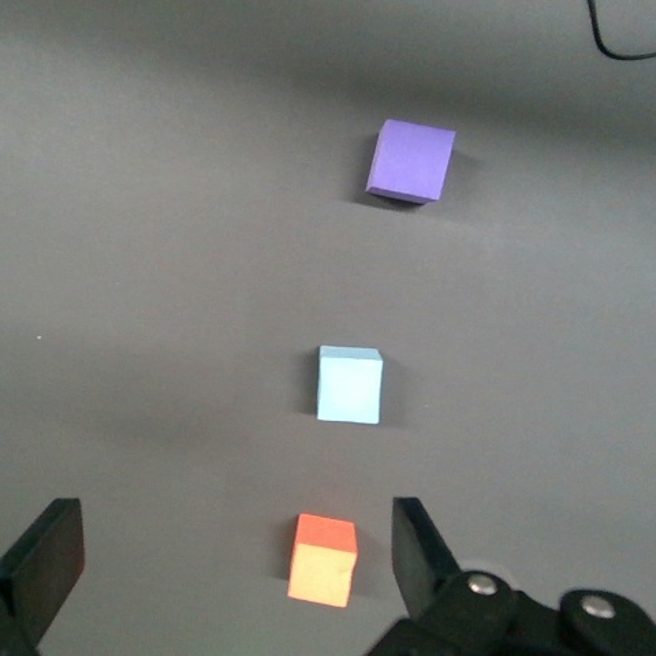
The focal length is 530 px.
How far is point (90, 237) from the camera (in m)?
0.56
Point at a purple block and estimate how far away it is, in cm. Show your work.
Position in the image: (412, 156)
Edges: (403, 198), (418, 125)
Size in the image = √((418 - 403)² + (198 - 125)²) = 75 px
Physical size ≈ 6.5 cm
Distance from the camera = focal length × physical size / size in the image = 530 × 6.5 / 75 = 45.9 cm
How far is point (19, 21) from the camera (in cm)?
53.5
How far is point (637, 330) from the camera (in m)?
0.52
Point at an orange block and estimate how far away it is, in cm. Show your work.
Position in the image: (327, 552)
Edges: (316, 601), (331, 518)
Size in the image = √((331 - 316)² + (601 - 518)²) = 84 px
Physical size ≈ 8.4 cm
Distance from the camera = focal length × physical size / size in the image = 530 × 8.4 / 84 = 53.0 cm
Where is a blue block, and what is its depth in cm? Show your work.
Position in the image: (350, 372)
Edges: (318, 383), (381, 386)
Size in the image = √((381 - 318)² + (386 - 383)²) = 63 px
Physical size ≈ 5.9 cm
Distance from the camera = focal length × physical size / size in the image = 530 × 5.9 / 63 = 49.6 cm
